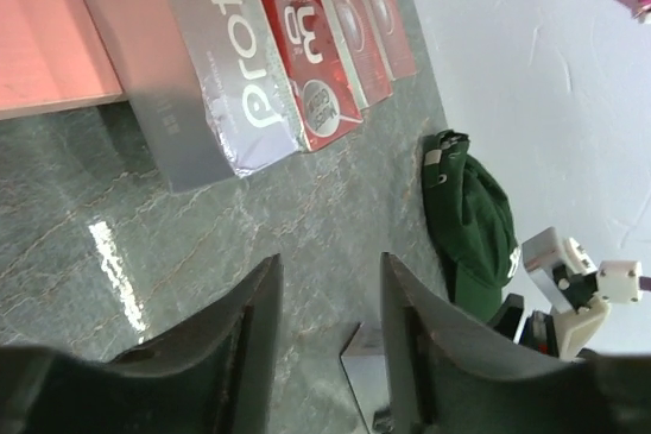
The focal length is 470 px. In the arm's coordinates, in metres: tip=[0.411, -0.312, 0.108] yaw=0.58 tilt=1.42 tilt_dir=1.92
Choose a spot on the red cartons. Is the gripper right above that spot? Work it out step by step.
Red cartons: pixel (311, 41)
Spot straight below the gripper: (143, 302)
Gap right in the image ≈ 0.017 m
Gap up in the image ≈ 0.119 m
Image right, in the arm's axes = (cos(yaw), sin(yaw)) = (cos(0.58), sin(0.58)) = (0.836, 0.548)
Image up, in the arm's axes = (-sin(yaw), cos(yaw)) = (-0.548, 0.836)
Move = gap right · image right + gap up · image up = 0.017 · (0.836, 0.548) + 0.119 · (-0.548, 0.836) = (-0.051, 0.109) m
New position = tip + move = (0.411, -0.312) + (-0.051, 0.109) = (0.360, -0.203) m
Length of the move = √((-0.051)² + 0.109²) = 0.120 m
Lined up (within 0.02 m)? 0.120 ≥ 0.02, so no
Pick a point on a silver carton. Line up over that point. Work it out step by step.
Silver carton: pixel (216, 64)
Spot straight below the gripper: (143, 302)
Gap right in the image ≈ -0.035 m (measured parallel to the ground, though from here the point appears right of the landing spot)
Gap up in the image ≈ 0.069 m
Image right, in the arm's axes = (cos(yaw), sin(yaw)) = (cos(0.58), sin(0.58)) = (0.836, 0.548)
Image up, in the arm's axes = (-sin(yaw), cos(yaw)) = (-0.548, 0.836)
Move = gap right · image right + gap up · image up = -0.035 · (0.836, 0.548) + 0.069 · (-0.548, 0.836) = (-0.067, 0.039) m
New position = tip + move = (0.411, -0.312) + (-0.067, 0.039) = (0.344, -0.273) m
Length of the move = √((-0.067)² + 0.039²) = 0.078 m
Lined up before moving (within 0.02 m)? 0.078 ≥ 0.02, so no
